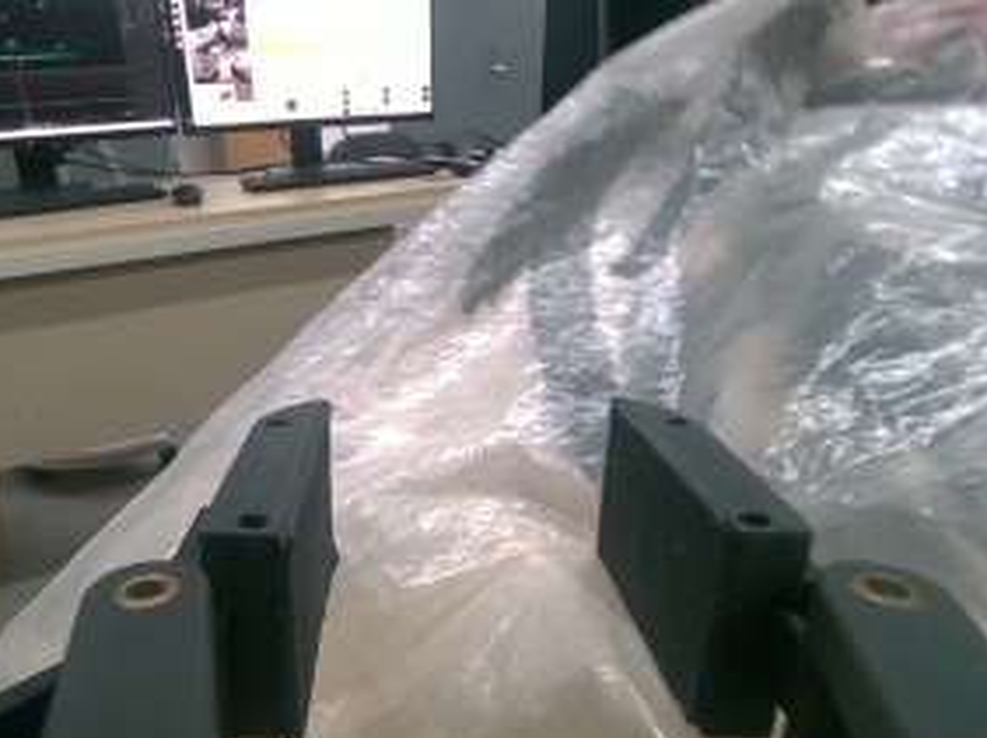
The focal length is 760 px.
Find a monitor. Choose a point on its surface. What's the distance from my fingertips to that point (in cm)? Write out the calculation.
Where the fingertips would meet: at (459, 469), depth ≈ 11.4 cm
Monitor: at (295, 64), depth ≈ 167.8 cm
Forward = object depth - fingertip depth = 167.8 - 11.4 = 156.4 cm
Right of the fingertips ≈ -22.9 cm
Down from the fingertips ≈ -79.5 cm
Total distance = sqrt(forward^2 + right^2 + down^2) = sqrt(156.4^2 + (-22.9)^2 + (-79.5)^2) = 176.9 cm
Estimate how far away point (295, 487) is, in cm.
8.1
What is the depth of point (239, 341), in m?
1.482
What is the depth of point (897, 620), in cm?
6.4
